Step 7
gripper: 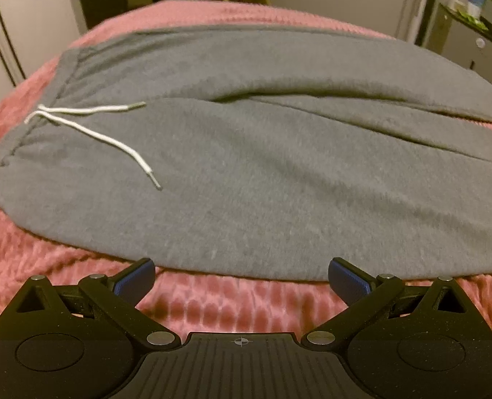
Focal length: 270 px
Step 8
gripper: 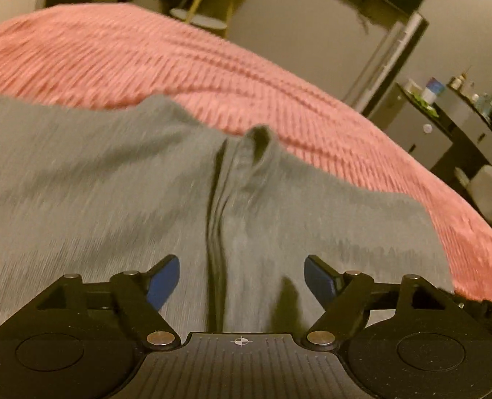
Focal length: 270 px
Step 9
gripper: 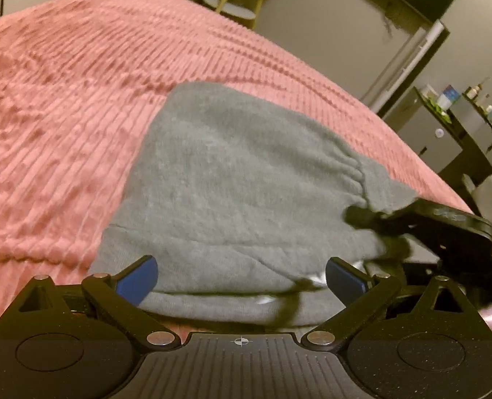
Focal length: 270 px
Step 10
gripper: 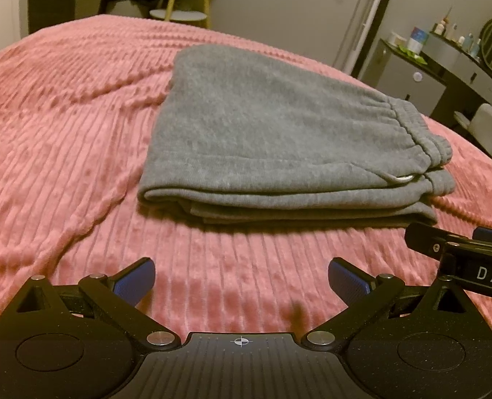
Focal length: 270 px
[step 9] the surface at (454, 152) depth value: 49 inches
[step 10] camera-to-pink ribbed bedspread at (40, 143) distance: 9 inches
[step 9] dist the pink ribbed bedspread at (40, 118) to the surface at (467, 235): 15 inches
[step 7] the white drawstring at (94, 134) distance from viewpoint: 11 inches
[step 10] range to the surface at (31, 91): 11 inches
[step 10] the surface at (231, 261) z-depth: 8 inches
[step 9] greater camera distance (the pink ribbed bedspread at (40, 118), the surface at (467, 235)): the pink ribbed bedspread at (40, 118)
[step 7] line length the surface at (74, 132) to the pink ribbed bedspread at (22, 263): 7 inches
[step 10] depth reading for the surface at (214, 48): 12 inches
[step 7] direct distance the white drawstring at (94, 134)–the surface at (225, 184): 7 inches
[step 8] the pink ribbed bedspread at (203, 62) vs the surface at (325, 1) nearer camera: the pink ribbed bedspread at (203, 62)
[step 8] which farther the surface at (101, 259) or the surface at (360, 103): the surface at (360, 103)
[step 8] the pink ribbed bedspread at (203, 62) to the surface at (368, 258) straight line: 14 inches
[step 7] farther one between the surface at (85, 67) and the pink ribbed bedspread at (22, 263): the surface at (85, 67)
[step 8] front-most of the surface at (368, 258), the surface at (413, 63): the surface at (368, 258)
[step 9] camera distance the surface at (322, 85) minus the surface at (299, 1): -37 inches
